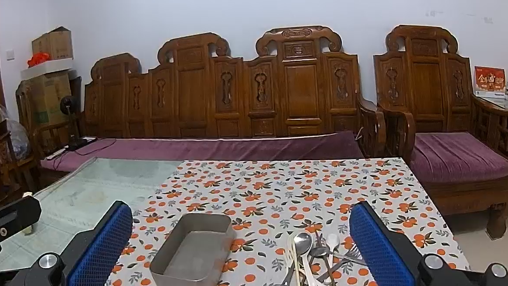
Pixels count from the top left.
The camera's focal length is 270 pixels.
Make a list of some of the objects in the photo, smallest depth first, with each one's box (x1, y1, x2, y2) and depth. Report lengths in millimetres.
- carved wooden sofa: [84, 26, 385, 153]; 1559 mm
- cardboard box: [26, 71, 71, 127]; 1741 mm
- black fan: [60, 96, 92, 151]; 1761 mm
- cardboard box: [32, 27, 73, 60]; 1877 mm

